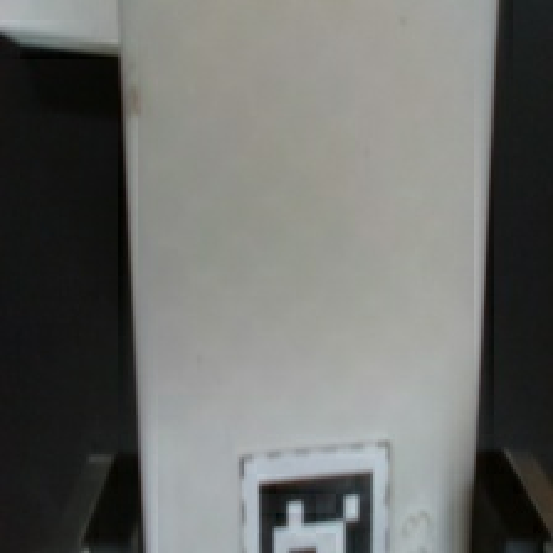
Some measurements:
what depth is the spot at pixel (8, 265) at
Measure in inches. 8.1 in
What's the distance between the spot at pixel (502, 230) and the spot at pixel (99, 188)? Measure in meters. 0.250 m
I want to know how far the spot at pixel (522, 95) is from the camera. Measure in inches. 10.0 in
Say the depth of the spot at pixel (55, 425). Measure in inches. 8.6 in
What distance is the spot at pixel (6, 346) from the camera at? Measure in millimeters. 209 mm
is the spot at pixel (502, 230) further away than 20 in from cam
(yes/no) no
